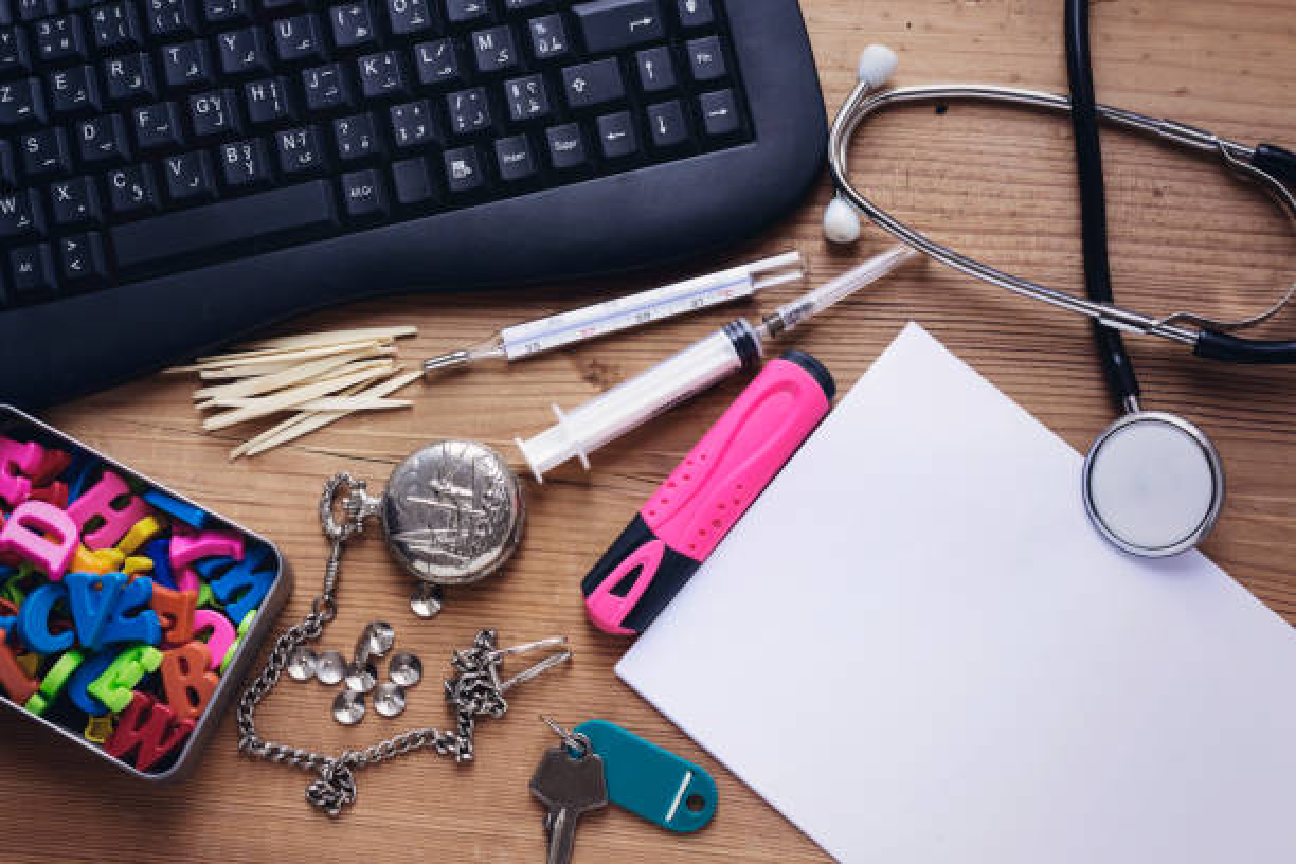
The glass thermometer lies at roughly 511 mm from the camera.
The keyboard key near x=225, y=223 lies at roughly 498 mm from the camera.
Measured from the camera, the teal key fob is 503 mm away.
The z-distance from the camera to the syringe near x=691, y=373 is 509 mm.
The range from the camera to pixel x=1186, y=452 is 490 mm.
